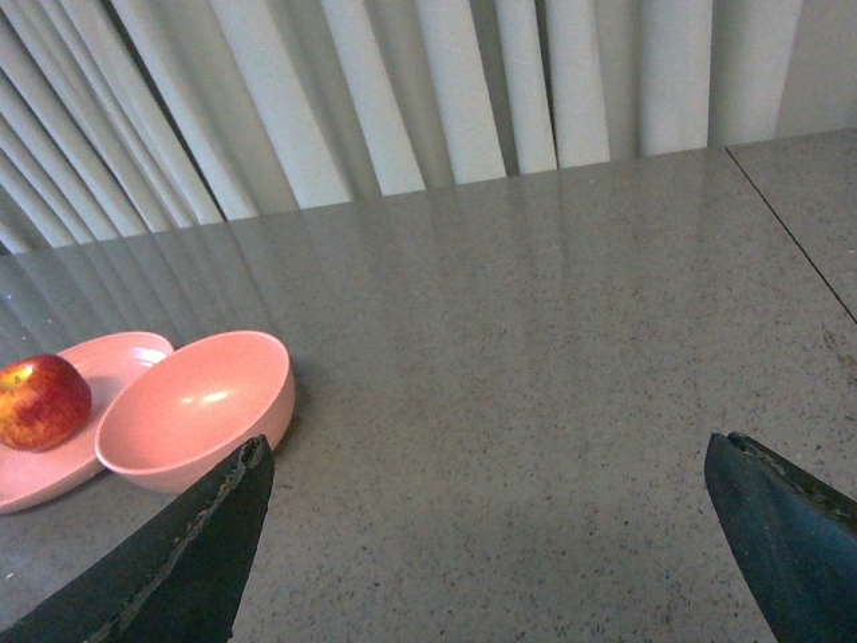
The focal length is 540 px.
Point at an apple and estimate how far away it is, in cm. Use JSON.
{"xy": [46, 398], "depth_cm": 41.5}
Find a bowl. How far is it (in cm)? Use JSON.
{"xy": [221, 391], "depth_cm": 42.9}
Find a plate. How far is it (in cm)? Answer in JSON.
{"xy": [111, 361], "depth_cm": 52.0}
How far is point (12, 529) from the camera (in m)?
0.39
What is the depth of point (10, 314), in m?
0.72
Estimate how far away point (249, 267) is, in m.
0.65
